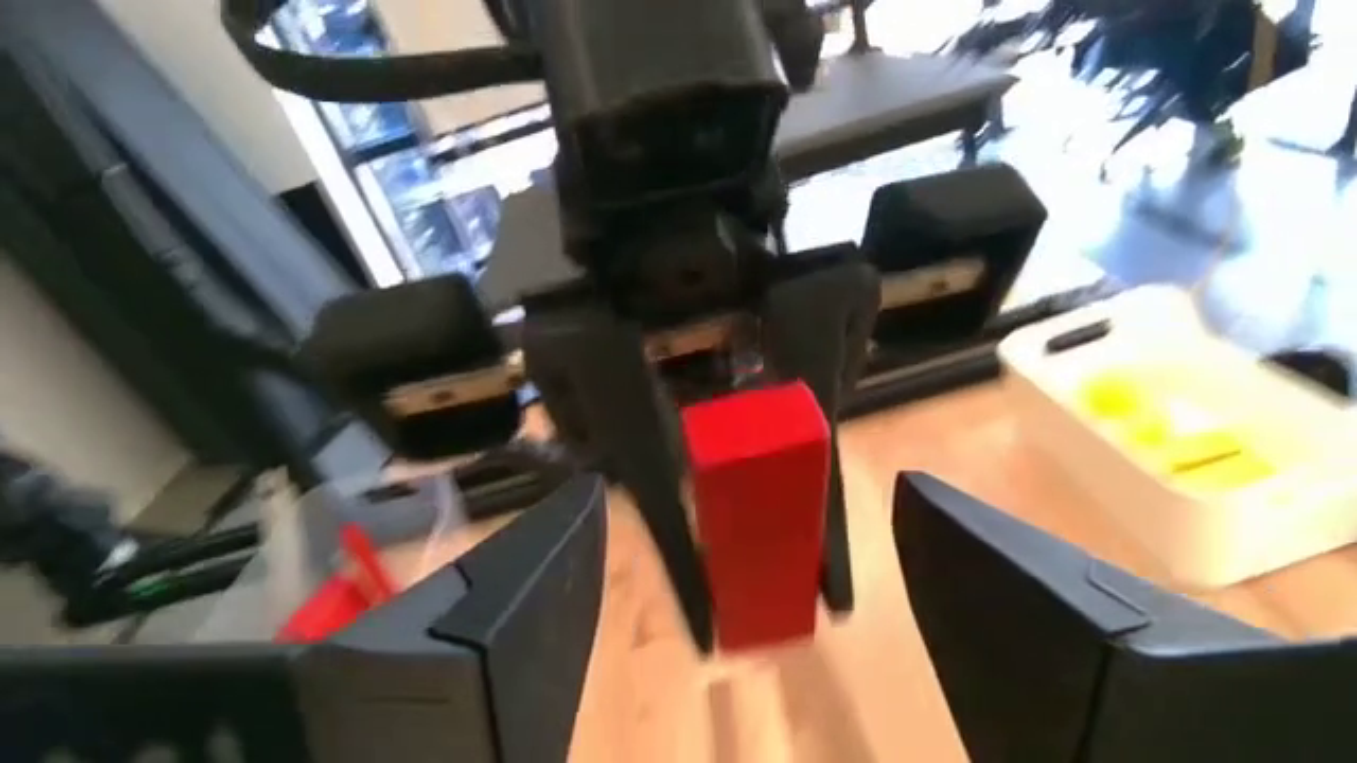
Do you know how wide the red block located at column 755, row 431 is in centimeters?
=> 2.4 centimetres
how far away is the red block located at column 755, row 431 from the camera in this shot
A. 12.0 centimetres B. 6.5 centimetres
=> A. 12.0 centimetres
